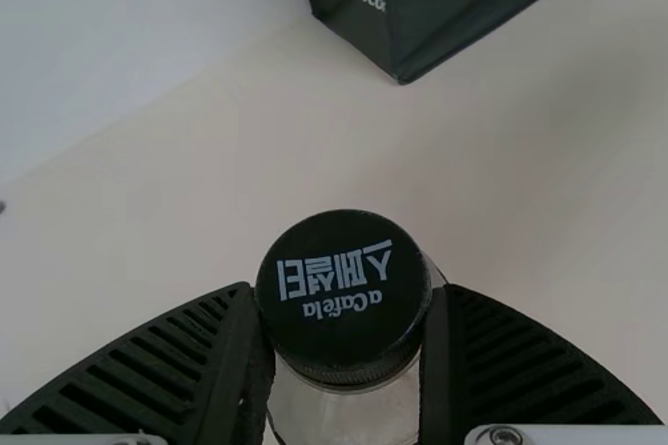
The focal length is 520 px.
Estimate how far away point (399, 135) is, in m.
0.403
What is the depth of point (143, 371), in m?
0.094
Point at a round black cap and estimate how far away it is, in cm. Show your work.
Location: (342, 288)
Endpoints: (343, 209), (343, 387)
Apparent size = 387 - 209 = 178 px
True size ~ 4.2 cm
Depth = focal length * true size / apparent size = 520 * 4.2 / 178 = 12.3 cm
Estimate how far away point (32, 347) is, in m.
0.342
